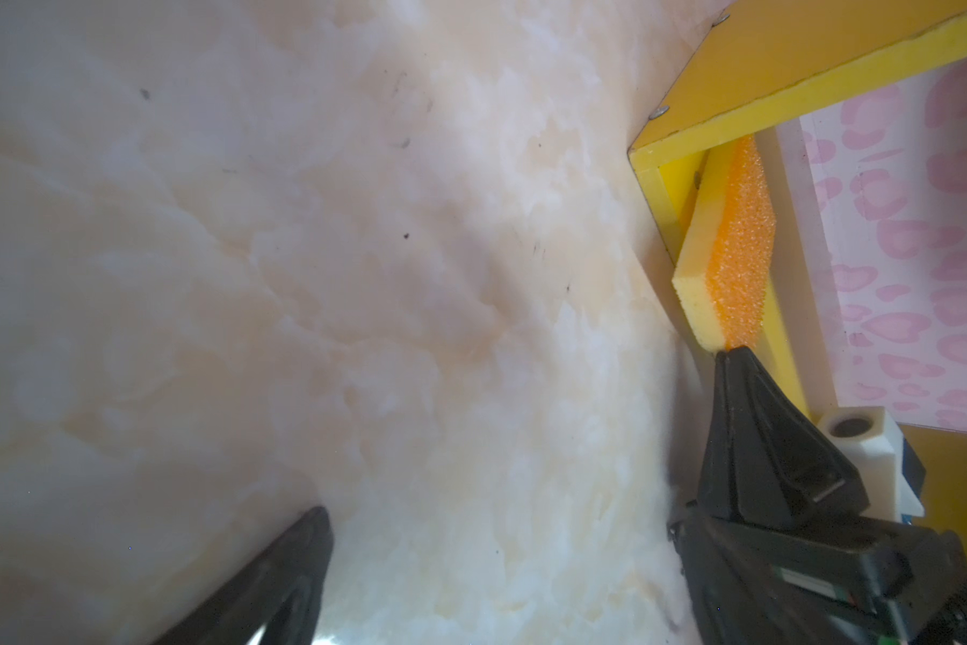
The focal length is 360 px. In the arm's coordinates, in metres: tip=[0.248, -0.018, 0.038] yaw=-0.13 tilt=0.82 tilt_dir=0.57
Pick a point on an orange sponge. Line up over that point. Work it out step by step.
Orange sponge: at (721, 272)
Going straight down, the gripper lands at: (435, 488)
Gap right in the picture: about 0.136 m
Gap up in the picture: about 0.075 m
Picture right, in the arm's axes = (cos(yaw), sin(yaw)) = (cos(-0.13), sin(-0.13)) = (0.992, -0.130)
Picture up, in the arm's axes = (-sin(yaw), cos(yaw)) = (0.130, 0.992)
Move = gap right * picture right + gap up * picture up = 0.136 * (0.992, -0.130) + 0.075 * (0.130, 0.992) = (0.145, 0.057) m
Goal = tip + move = (0.248, -0.018) + (0.145, 0.057) = (0.393, 0.039) m
Distance to move = sqrt(0.145^2 + 0.057^2) = 0.156 m
Lined up before the move (within 0.02 m)? 0.156 >= 0.02, so no
